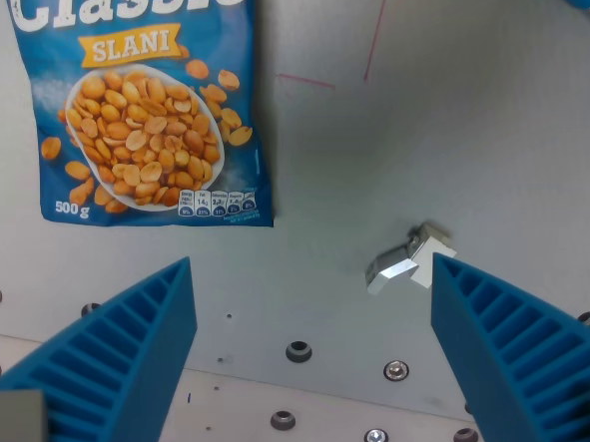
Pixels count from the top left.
How far is the grey table at (463, 132) from where the picture was taken? I need it in mm. No need to be exact.
298 mm
Find the distance between the small metal bracket at (408, 259) and the camera. I need it in mm. No need to be exact.
312 mm
What distance is the point at (2, 186) from the camera at? I need it in mm. No need to be exact.
315 mm
Which is further off, the point at (289, 256) or the point at (122, 124)?
the point at (289, 256)
Can you tell how far the point at (289, 14) is from the camera? I need it in mm. No need to be exact.
277 mm
Which sits in front relative to the camera, the point at (205, 19) or the point at (104, 213)?
the point at (205, 19)
Estimate the distance that separates the small metal bracket at (408, 259) and the grey table at (463, 132). I need it in mm. No need to be exact.
70 mm
What distance is the point at (507, 186) from the camera at? I need it in mm. No need to be exact.
309 mm
